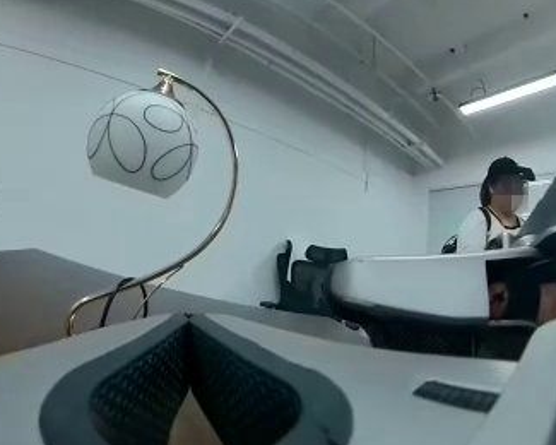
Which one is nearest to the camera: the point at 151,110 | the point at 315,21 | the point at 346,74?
the point at 151,110

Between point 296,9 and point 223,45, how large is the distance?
37.26 inches

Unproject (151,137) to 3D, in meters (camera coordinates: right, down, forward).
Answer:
(-0.116, -0.079, 0.212)

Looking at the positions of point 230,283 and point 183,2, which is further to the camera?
point 230,283

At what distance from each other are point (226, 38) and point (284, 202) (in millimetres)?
1648

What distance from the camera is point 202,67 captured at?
2110 mm

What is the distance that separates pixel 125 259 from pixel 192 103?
4.863 ft

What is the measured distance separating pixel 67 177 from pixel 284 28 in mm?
2704

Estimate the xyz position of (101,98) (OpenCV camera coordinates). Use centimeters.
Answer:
(-137.1, -99.8, 158.3)

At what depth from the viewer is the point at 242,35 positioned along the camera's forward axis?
1879mm

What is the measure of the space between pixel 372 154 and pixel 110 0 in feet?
11.869

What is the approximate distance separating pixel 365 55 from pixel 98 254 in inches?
139.19

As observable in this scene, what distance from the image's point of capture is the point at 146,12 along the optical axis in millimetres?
1745

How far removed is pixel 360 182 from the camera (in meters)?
3.372

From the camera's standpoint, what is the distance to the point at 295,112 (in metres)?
2.757

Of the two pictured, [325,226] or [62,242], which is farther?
[325,226]

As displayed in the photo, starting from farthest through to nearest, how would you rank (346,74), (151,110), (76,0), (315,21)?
(346,74) → (315,21) → (76,0) → (151,110)

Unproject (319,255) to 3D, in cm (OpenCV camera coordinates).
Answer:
(34.3, 27.8, 225.7)

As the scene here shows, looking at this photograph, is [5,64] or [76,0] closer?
[5,64]

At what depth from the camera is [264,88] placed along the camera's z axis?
2.522 m

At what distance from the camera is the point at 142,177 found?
0.724 feet

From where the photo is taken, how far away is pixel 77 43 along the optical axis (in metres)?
1.405

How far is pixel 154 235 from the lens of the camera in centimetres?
190.4
